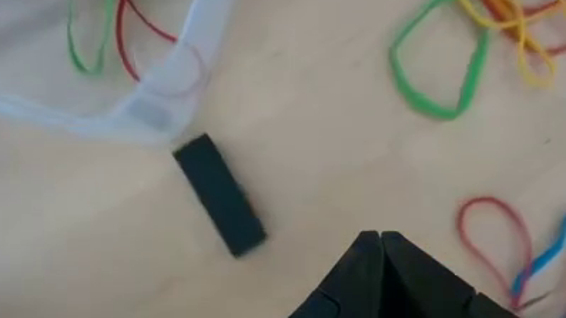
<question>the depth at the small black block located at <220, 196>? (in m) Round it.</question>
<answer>~0.22 metres.</answer>
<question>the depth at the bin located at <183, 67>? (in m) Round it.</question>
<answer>~0.24 metres.</answer>
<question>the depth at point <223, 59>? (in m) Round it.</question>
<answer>~0.24 metres.</answer>
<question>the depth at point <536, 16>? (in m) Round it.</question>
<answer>~0.23 metres.</answer>
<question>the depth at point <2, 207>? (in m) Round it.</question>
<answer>~0.23 metres.</answer>
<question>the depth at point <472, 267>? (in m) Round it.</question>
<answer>~0.22 metres.</answer>
